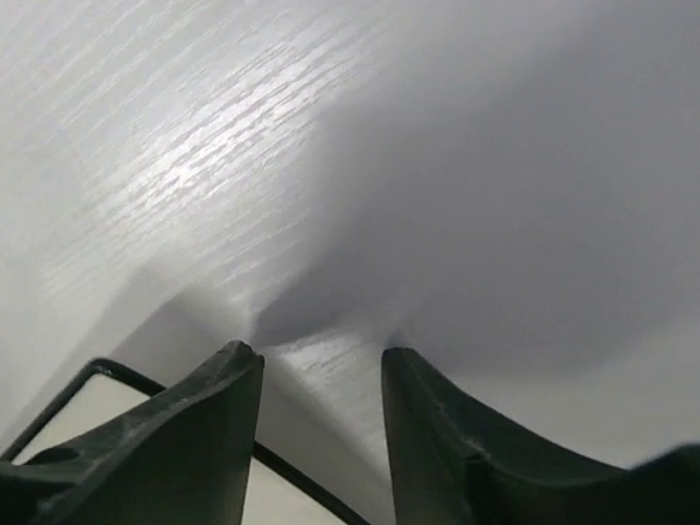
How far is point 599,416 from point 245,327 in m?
0.098

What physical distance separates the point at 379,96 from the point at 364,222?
0.029 m

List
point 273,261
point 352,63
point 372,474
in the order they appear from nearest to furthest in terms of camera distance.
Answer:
1. point 352,63
2. point 273,261
3. point 372,474

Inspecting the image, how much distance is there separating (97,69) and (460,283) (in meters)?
0.102

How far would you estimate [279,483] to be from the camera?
172mm

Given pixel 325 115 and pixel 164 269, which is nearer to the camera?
pixel 325 115

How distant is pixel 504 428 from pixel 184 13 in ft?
0.357

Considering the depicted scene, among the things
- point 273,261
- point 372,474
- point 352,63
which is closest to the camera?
point 352,63

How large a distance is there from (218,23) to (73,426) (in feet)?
0.433

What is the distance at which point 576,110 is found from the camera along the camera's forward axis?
0.121 metres

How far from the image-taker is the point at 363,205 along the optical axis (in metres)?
0.135

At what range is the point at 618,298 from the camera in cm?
13.6

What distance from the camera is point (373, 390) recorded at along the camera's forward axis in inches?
6.08

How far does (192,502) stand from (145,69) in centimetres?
10.0

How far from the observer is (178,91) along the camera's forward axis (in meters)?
0.131

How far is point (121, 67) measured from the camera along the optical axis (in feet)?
0.429

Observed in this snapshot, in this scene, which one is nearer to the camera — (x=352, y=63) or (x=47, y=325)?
(x=352, y=63)

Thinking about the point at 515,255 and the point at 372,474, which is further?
the point at 372,474

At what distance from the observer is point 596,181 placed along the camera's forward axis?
12.6cm

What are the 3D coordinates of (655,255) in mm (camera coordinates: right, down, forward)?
(70, -2, 131)

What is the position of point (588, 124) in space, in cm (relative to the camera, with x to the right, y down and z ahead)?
(5.1, -2.9, 12.2)

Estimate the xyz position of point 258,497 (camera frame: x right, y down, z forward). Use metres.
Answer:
(-0.030, 0.076, 0.176)

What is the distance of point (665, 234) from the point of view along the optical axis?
0.129 meters
